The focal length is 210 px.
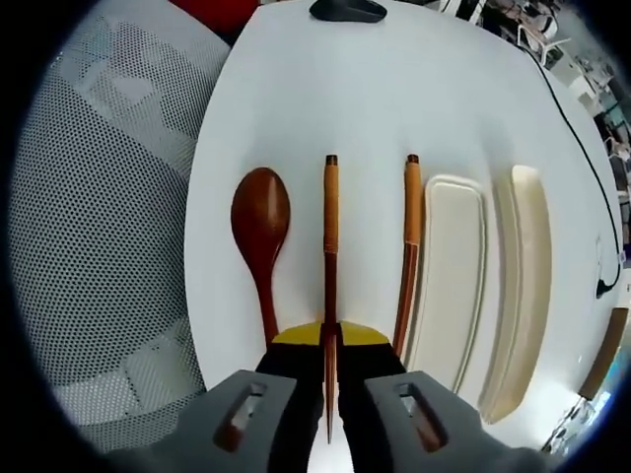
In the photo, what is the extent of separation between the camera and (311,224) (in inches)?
5.13

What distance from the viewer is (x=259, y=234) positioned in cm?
11.9

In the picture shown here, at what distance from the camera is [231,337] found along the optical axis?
0.403 ft

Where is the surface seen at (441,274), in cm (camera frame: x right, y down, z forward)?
(7.7, 2.9, 12.1)

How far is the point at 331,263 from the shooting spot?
0.410ft

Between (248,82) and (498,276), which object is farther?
(248,82)

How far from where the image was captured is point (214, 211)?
13.5 cm

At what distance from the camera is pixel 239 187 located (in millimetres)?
125

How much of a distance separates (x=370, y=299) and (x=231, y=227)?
10.3 centimetres

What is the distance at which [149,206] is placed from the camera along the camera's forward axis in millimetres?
127

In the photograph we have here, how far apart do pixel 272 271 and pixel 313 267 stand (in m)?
0.026

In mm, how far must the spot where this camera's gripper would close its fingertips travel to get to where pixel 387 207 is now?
76

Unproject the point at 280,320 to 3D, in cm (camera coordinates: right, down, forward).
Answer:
(-2.9, 5.8, 12.3)

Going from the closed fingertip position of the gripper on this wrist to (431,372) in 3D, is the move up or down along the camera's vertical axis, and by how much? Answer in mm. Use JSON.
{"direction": "down", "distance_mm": 49}

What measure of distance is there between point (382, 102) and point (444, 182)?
0.262 ft

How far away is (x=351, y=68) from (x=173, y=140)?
180 mm

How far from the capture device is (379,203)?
0.130 meters

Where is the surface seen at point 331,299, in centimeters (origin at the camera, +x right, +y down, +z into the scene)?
(0.4, 4.1, 12.1)

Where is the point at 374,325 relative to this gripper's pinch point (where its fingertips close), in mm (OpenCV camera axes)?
(20, 5, -7)

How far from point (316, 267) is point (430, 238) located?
2.99 inches

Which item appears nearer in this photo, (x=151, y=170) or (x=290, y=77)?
(x=151, y=170)

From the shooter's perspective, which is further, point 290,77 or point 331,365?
point 290,77

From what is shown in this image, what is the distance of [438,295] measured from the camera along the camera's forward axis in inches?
4.70

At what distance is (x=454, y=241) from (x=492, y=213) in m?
0.047

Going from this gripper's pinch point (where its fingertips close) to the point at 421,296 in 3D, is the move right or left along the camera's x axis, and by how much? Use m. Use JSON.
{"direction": "right", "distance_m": 0.051}
